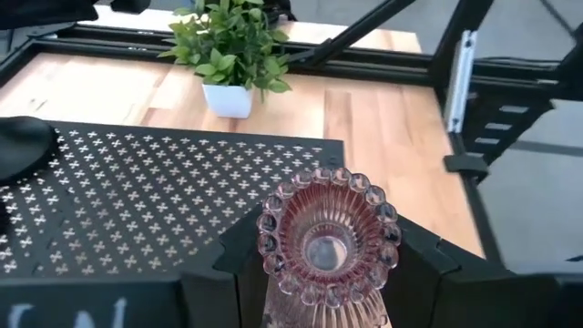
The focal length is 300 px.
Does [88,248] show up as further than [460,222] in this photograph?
No

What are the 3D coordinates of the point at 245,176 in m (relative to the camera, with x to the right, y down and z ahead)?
(-0.038, 0.007, 0.230)

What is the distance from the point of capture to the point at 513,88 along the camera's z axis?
509mm

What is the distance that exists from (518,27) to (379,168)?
2924 mm

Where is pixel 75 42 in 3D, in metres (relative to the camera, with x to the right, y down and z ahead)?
(-0.401, -0.228, 0.535)

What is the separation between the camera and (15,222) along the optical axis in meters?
0.197

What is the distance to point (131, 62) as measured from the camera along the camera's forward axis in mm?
530

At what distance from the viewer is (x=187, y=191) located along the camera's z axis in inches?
8.62

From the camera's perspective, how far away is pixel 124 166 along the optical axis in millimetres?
230

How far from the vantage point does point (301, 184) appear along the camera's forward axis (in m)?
0.088

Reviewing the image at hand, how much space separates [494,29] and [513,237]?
197.5 cm

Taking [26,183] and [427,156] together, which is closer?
[26,183]

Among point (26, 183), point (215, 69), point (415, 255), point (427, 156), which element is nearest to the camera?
point (415, 255)

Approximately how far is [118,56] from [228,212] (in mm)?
482

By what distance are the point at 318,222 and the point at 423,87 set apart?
0.514 meters

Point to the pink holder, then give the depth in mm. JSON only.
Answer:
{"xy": [329, 239], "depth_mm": 90}

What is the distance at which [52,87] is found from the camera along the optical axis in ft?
1.585

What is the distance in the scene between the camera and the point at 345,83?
521 mm
